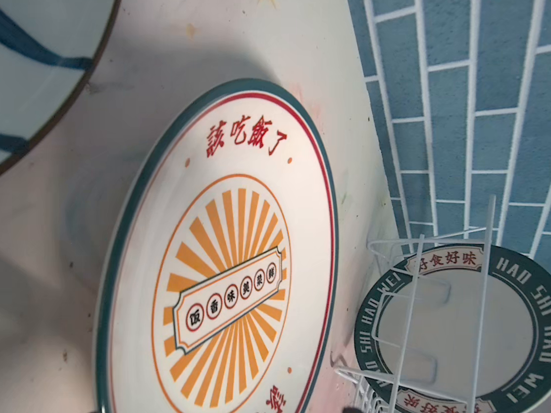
> What's the distance to the point at column 239, row 204 from the camera position? In m, please. Round it. Leave out the unit.
0.18
> What's the front-to-back distance from the point at column 256, row 177 to the point at column 316, row 13, relative to the camera? In m, please. Round it. Leave out the unit.
0.07
> Along the viewing direction, how far away is the point at column 55, row 145? In m, please. Round it. Leave out the unit.
0.10
> If you stretched a string from the point at column 220, row 107 straight to the point at column 158, row 302, how long would it be? In m, please. Round it. Leave out the unit.
0.08
> What distance separates the point at column 516, row 22 from the camera? In m, please. Round it. Leave out the unit.
0.33
> What depth would a depth sensor at the camera report for the point at column 158, row 302? In m, please. Round it. Leave out the unit.
0.13
